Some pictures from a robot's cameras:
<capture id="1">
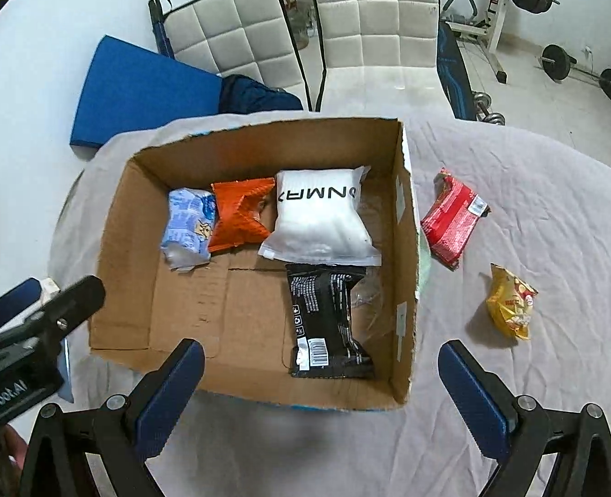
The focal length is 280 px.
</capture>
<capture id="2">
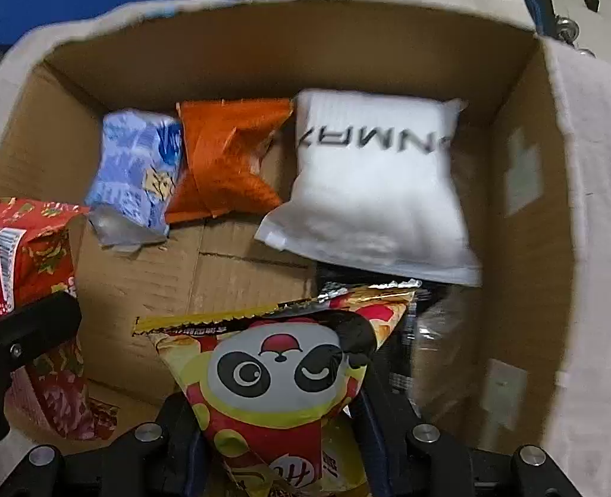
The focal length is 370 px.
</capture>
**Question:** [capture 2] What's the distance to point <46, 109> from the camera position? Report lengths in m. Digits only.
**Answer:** 0.218

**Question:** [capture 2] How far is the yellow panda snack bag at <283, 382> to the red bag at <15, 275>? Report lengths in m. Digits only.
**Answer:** 0.101

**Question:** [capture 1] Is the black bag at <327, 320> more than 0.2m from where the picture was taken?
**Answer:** yes

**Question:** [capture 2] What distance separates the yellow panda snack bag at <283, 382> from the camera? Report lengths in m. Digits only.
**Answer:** 0.082

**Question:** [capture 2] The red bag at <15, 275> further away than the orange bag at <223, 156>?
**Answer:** no

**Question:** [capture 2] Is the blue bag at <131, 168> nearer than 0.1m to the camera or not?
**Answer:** no

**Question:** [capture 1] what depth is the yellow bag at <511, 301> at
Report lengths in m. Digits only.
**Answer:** 0.231

